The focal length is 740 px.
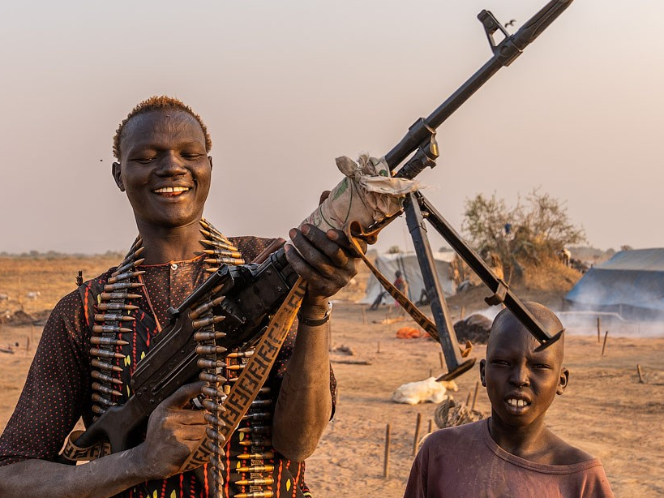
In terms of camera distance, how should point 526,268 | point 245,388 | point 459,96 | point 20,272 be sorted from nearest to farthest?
point 245,388 → point 459,96 → point 526,268 → point 20,272

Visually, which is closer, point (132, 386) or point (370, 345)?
point (132, 386)

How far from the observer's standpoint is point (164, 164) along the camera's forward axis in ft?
6.75

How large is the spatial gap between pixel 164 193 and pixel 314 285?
2.15 feet

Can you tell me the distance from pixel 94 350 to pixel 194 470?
1.43 feet

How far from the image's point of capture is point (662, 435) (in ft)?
31.3

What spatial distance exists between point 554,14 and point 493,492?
1682 mm

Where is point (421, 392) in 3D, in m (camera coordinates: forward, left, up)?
(11.72, -1.40, -2.26)

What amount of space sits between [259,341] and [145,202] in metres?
0.56

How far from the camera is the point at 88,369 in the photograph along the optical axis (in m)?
2.12

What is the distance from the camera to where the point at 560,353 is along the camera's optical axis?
9.68 ft

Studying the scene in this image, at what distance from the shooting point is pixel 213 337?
1.84 metres

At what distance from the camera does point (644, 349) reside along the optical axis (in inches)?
677

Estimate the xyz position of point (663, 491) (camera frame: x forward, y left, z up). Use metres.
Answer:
(7.38, -3.24, -2.37)

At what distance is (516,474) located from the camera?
2725 mm

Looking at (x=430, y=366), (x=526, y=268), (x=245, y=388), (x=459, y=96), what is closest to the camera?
(x=245, y=388)

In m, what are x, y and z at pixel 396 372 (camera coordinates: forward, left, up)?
(14.85, -1.29, -2.48)

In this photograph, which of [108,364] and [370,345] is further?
[370,345]

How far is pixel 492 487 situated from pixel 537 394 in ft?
1.26

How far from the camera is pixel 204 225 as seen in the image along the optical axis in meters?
2.29

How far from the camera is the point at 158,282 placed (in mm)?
2190

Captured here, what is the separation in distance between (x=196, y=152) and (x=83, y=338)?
2.07 feet

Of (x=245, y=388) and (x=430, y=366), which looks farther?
(x=430, y=366)
